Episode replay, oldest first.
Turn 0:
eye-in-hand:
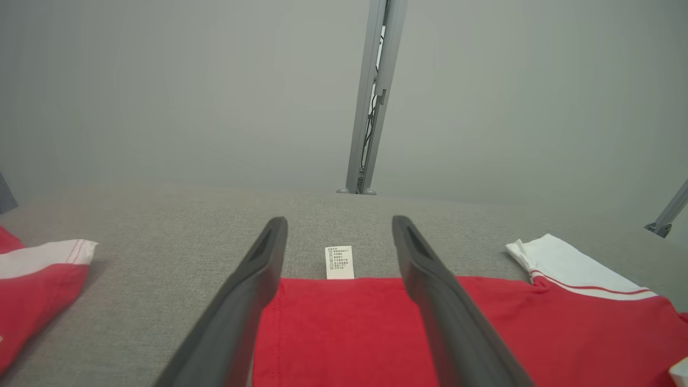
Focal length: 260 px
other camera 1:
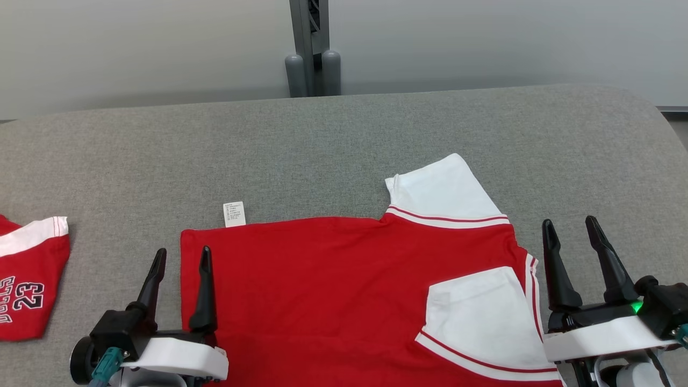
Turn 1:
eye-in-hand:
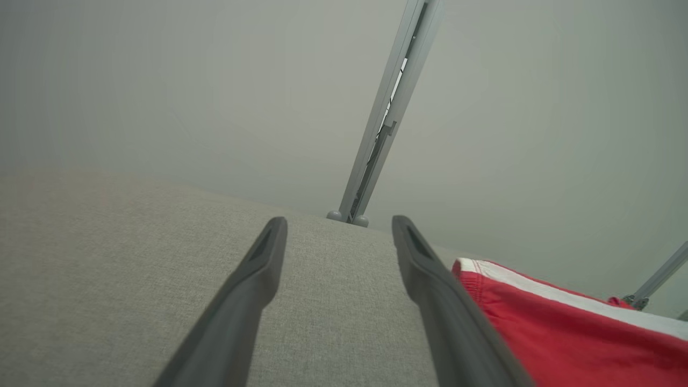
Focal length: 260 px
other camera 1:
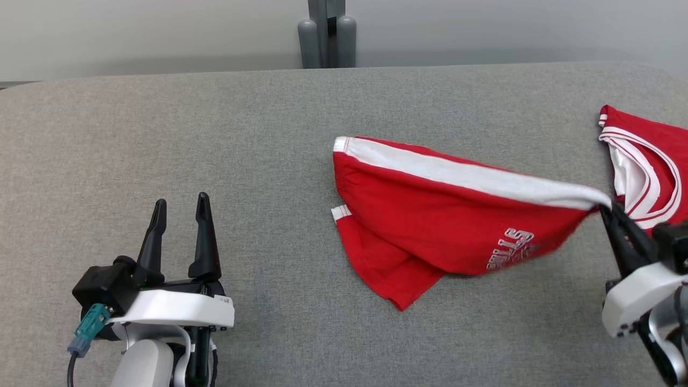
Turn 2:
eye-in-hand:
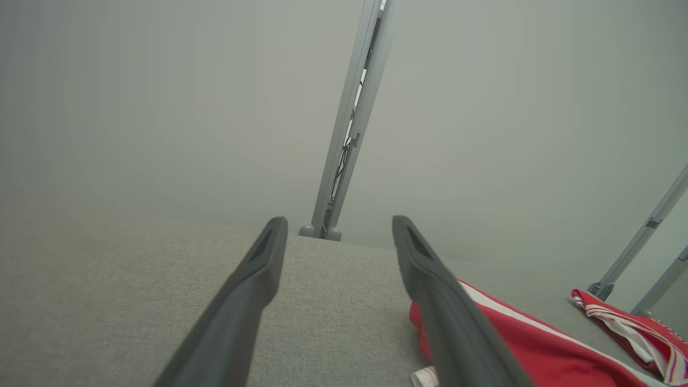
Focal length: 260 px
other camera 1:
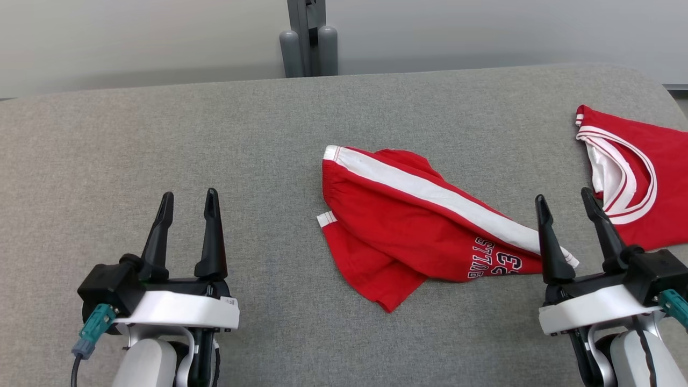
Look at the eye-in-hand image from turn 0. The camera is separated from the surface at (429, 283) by 0.074 m.
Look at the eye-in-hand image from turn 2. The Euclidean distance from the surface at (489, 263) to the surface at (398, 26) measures 0.722 m.
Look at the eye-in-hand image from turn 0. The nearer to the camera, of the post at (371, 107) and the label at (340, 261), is the label.
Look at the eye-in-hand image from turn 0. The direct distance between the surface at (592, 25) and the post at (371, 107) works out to 0.528 m.
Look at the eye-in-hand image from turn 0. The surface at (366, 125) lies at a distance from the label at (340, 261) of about 0.485 m.
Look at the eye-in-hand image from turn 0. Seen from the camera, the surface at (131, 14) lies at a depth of 0.502 m.
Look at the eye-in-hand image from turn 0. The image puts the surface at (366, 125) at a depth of 0.652 m.
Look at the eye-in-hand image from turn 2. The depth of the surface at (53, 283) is 0.216 m.
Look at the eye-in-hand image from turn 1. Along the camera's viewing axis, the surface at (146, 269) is 0.223 m out.
